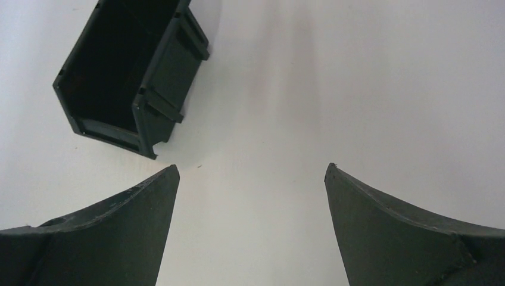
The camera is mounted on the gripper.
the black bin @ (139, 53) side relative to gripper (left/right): Left.
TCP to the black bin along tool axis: 23.8cm.
